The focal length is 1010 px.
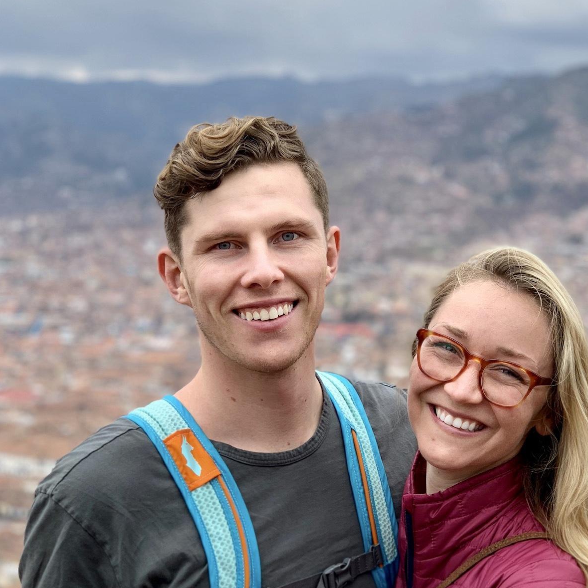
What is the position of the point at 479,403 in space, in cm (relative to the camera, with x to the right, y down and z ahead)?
(40, 23, 214)

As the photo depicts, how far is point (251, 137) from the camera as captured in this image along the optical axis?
2291mm

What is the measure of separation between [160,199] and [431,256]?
74583 mm

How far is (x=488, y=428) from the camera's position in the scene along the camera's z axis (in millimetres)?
2156

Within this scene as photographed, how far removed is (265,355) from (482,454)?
1.70ft

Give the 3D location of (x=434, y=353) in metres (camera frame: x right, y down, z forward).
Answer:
(0.31, 0.13, 2.21)

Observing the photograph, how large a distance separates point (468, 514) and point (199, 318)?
74 cm

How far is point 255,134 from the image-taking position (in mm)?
2293

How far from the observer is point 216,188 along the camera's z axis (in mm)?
2269

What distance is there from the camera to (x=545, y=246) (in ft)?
259

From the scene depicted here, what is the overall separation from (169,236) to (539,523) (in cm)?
107

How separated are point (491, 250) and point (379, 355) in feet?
169

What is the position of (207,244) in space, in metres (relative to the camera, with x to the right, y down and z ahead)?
(-0.19, -0.11, 2.26)

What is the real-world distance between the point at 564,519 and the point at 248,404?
74 cm

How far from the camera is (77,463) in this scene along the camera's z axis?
6.87ft

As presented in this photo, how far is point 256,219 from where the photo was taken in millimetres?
2233

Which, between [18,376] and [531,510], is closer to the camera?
[531,510]

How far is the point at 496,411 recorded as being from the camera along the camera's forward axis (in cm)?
214

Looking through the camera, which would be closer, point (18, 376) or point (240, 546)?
point (240, 546)

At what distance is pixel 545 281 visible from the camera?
7.01 feet

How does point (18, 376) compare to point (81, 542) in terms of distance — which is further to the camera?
point (18, 376)
